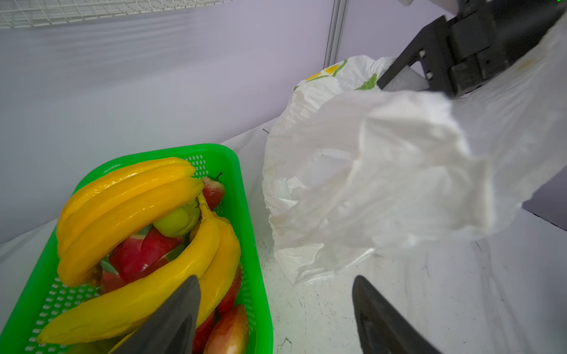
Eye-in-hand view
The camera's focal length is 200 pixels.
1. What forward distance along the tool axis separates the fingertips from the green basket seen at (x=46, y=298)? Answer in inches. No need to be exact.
4 in.
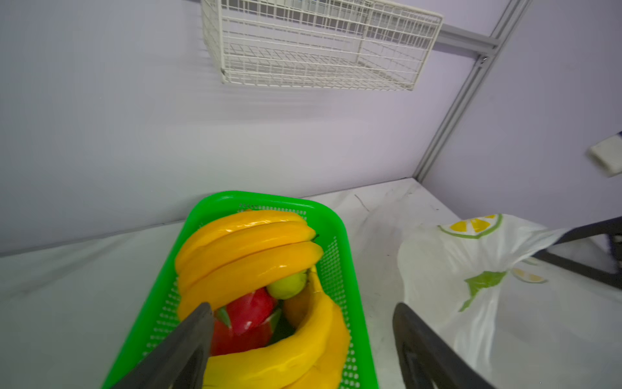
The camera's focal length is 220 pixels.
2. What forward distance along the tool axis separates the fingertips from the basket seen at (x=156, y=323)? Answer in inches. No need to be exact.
4 in.
